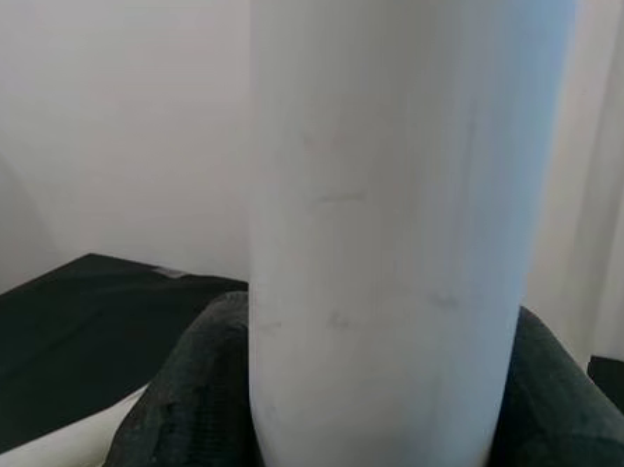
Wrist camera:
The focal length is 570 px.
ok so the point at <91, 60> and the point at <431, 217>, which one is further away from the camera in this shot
My answer is the point at <91, 60>.
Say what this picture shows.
A close-up of a scuffed white cylinder between dark gripper fingers, with a black surface and a pale wall behind it.
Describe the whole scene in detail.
A large, smooth white cylindrical object with faint scuff marks fills the middle of the view, with a bluish tint along its right side. Dark, rounded gripper fingers show on either side of it near the bottom. Behind it are a plain pale wall and a flat black surface at the left.
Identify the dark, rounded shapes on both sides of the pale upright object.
Gripper fingers
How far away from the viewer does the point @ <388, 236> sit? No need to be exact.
Estimated at 5 cm.
